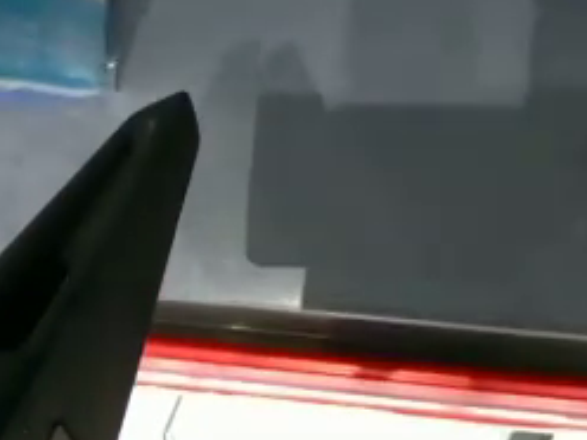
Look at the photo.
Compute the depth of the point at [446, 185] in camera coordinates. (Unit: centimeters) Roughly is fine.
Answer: It's about 16 centimeters away.
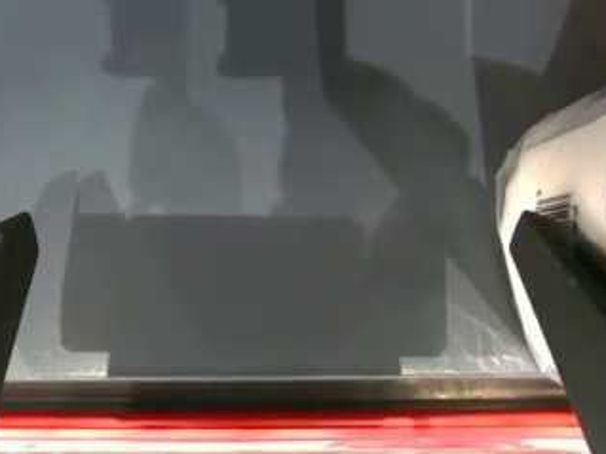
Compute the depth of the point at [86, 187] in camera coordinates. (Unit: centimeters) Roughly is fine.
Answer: It's about 16 centimeters away.
